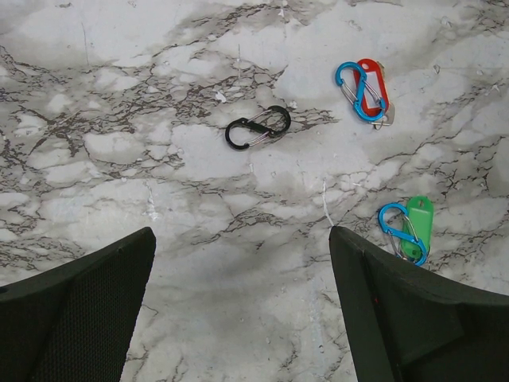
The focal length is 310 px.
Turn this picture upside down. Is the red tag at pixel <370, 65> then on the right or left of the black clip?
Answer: Left
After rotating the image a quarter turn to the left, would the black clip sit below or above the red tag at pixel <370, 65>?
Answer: Below
